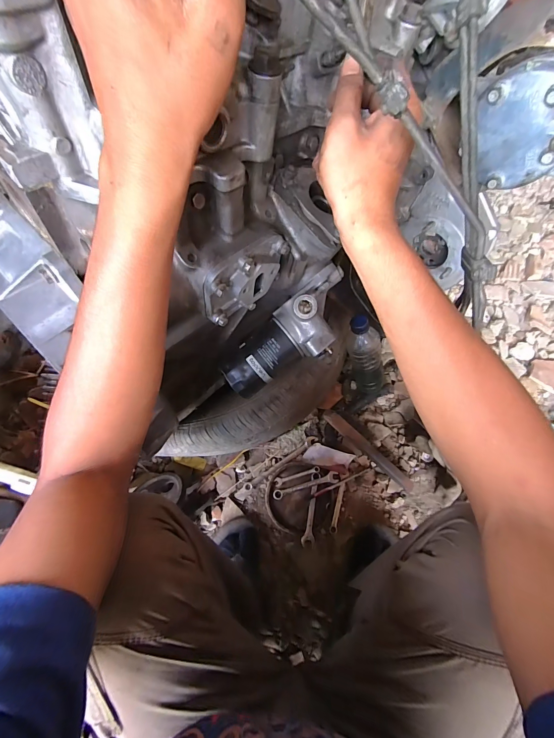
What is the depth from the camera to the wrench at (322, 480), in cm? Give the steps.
Edge pixels: (272, 494), (339, 476)
True span across the line of sight ≈ 14.7 cm
Span in pixels = sqrt((339 - 272)^2 + (494 - 476)^2) = 69 px
Focal length ≈ 320 px
Depth = focal length * true span / span in pixels = 320 * 14.7 / 69 = 68.2 cm
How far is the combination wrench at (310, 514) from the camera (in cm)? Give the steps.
Edge pixels: (318, 473), (311, 543)
True span across the line of sight ≈ 14.5 cm
Span in pixels = sqrt((318 - 311)^2 + (543 - 473)^2) = 70 px
Depth = focal length * true span / span in pixels = 320 * 14.5 / 70 = 66.3 cm
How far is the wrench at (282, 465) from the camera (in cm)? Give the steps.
Edge pixels: (251, 487), (315, 439)
True span across the line of sight ≈ 17.7 cm
Span in pixels = sqrt((315 - 251)^2 + (487 - 439)^2) = 80 px
Depth = focal length * true span / span in pixels = 320 * 17.7 / 80 = 70.8 cm
